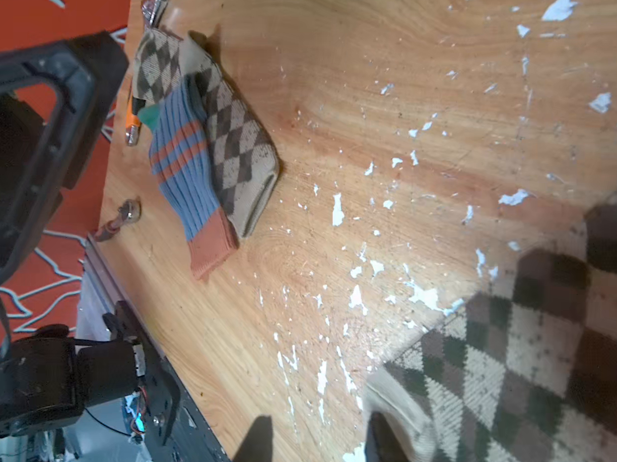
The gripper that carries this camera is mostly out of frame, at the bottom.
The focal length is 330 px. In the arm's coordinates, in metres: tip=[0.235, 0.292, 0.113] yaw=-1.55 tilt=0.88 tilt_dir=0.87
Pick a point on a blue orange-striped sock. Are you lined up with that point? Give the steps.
Blue orange-striped sock: pixel (180, 159)
Spot straight below the gripper: (454, 364)
Error right in the picture ≈ -0.256 m
Error up in the picture ≈ 0.142 m
Picture right, in the arm's axes = (cos(yaw), sin(yaw)) = (cos(-1.55), sin(-1.55)) = (0.021, -1.000)
Picture up, in the arm's axes = (-sin(yaw), cos(yaw)) = (1.000, 0.021)
Move = error right × picture right + error up × picture up = -0.256 × (0.021, -1.000) + 0.142 × (1.000, 0.021) = (0.137, 0.259) m
Target = tip + move = (0.235, 0.292) + (0.137, 0.259) = (0.372, 0.551) m
Distance to move = √(0.137² + 0.259²) = 0.293 m
Lined up (within 0.02 m)? 0.293 ≥ 0.02, so no
